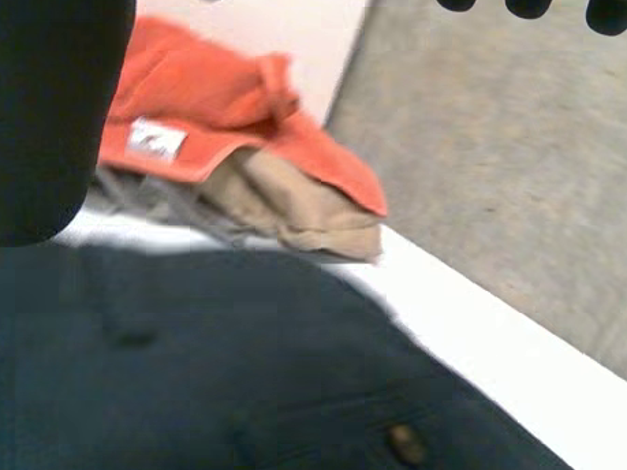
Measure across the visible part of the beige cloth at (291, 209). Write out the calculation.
Actual size ≈ 7.6 cm
Endpoints: (277, 238), (309, 176)
Size in pixels = √((309 - 277)² + (238 - 176)²) = 70 px
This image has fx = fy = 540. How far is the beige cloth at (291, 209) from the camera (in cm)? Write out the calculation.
Distance from the camera = focal length · actual size / size in pixels = 540 · 7.6 / 70 = 58.6 cm
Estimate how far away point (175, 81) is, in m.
0.55
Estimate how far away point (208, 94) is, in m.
0.58
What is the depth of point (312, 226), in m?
0.57
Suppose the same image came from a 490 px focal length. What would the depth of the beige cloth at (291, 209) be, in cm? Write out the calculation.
Distance from the camera = focal length · actual size / size in pixels = 490 · 7.6 / 70 = 53.2 cm
